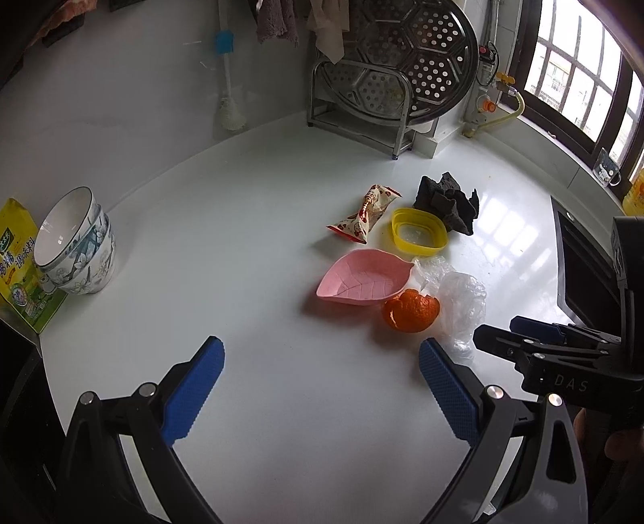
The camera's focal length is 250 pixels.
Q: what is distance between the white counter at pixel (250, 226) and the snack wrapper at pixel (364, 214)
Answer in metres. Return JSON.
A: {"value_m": 0.140}
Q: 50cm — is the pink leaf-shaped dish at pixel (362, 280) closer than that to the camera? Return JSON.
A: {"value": true}
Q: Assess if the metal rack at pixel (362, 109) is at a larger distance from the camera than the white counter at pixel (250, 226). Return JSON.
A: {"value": true}
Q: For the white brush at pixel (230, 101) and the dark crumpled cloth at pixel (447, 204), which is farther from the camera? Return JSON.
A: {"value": "white brush"}
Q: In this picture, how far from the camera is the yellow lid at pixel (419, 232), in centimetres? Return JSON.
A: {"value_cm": 30.3}
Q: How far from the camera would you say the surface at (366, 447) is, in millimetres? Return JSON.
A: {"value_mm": 162}
